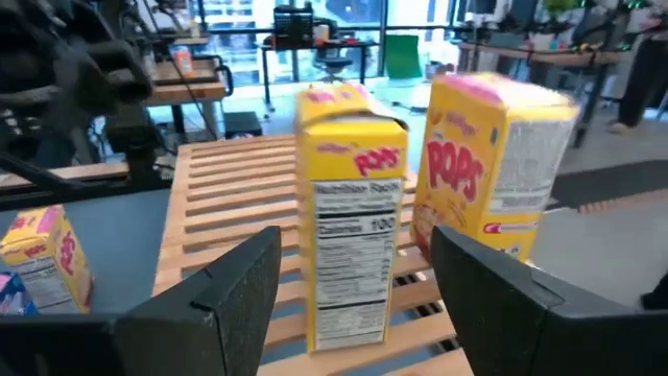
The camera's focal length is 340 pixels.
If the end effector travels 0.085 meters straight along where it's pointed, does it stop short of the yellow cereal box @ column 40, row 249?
yes
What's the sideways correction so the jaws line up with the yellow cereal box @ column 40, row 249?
left by 315 millimeters
